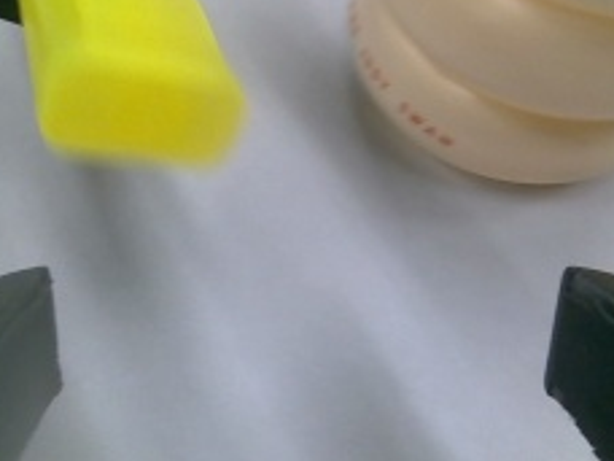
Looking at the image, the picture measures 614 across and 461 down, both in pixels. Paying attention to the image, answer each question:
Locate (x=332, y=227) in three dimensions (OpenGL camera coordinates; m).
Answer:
(0.007, 0.001, -0.172)

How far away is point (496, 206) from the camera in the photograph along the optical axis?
0.178 m

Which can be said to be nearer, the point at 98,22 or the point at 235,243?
the point at 98,22

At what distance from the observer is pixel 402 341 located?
16.1 cm

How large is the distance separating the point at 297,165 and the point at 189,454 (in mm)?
88

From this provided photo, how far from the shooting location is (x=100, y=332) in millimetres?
157

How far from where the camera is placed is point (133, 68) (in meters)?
0.092

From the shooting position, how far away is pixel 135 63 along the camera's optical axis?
92mm

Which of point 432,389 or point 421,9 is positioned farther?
point 432,389

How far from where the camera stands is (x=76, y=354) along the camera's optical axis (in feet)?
0.506

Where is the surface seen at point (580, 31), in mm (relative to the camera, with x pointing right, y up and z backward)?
(53, 39, -121)

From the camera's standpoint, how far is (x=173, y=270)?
165 mm

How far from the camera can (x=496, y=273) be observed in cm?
17.0

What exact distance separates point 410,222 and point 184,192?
67 millimetres

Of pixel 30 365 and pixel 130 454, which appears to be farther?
pixel 130 454

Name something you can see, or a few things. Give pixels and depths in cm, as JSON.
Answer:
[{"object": "cap", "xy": [122, 47], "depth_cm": 9.2}]

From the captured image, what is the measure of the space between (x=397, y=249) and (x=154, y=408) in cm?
8.0

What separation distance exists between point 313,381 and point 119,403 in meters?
0.052
